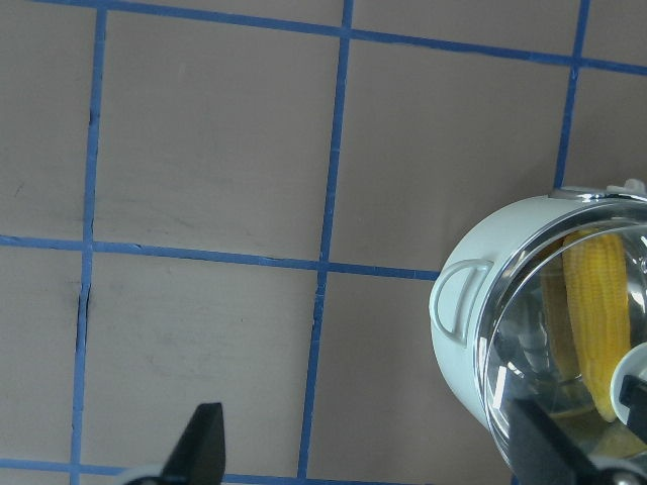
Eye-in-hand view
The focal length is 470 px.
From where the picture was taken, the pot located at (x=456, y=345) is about 39.0 centimetres away.
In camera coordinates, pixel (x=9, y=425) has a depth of 48.8 centimetres.
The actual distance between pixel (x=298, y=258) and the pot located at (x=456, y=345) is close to 18.3 centimetres.
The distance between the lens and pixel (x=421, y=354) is 50.6 centimetres.
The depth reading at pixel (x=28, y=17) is 45.2 centimetres.
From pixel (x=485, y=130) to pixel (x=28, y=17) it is 46.9 centimetres.
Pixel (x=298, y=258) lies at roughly 48.9 centimetres from the camera.
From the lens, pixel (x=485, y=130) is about 48.9 centimetres away.
